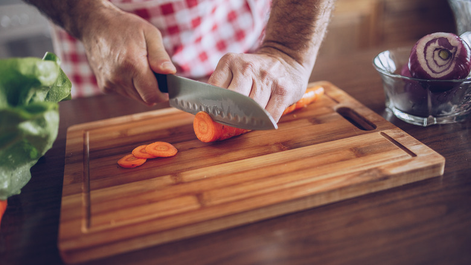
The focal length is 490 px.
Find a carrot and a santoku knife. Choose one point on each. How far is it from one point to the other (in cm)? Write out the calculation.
Carrot: at (227, 131), depth ≈ 57.3 cm
Santoku knife: at (215, 102), depth ≈ 56.1 cm
Difference across the image ≈ 3.6 cm
Depth difference = 57.3 − 56.1 = 1.2 cm
Total distance = √(difference across the image² + depth difference²) = √(3.6² + 1.2²) = 3.8 cm
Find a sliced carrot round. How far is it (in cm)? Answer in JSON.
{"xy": [161, 149], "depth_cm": 55.8}
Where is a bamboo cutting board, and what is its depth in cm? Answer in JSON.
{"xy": [224, 172], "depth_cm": 51.6}
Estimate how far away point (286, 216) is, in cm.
46.9
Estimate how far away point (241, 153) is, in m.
0.550
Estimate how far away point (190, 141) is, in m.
0.589
